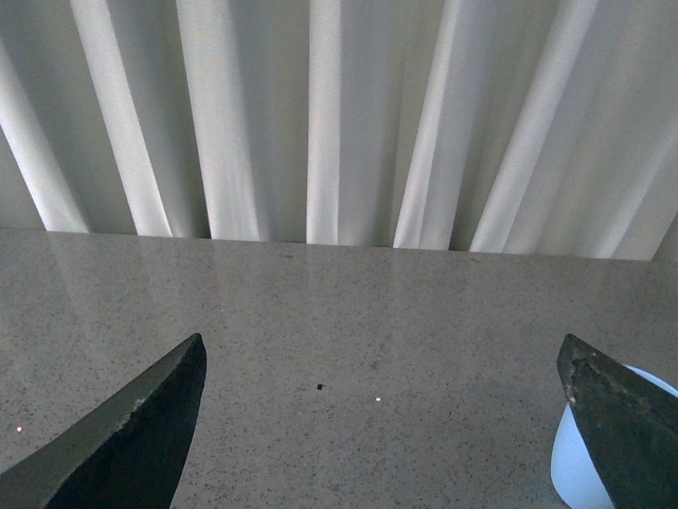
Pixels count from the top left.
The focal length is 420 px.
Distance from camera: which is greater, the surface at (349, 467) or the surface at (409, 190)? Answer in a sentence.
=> I'd go with the surface at (409, 190).
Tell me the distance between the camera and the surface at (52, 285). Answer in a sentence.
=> That's 54.3 centimetres.
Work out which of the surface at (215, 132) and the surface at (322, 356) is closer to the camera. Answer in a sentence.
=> The surface at (322, 356) is closer to the camera.
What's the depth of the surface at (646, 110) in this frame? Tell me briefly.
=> About 52.9 centimetres from the camera.
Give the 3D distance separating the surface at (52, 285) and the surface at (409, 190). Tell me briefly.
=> Straight line: 49.1 centimetres.
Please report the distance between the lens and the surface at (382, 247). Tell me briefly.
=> Somewhere near 64.9 centimetres.
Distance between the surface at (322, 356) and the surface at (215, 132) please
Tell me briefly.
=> Roughly 32.4 centimetres in a straight line.
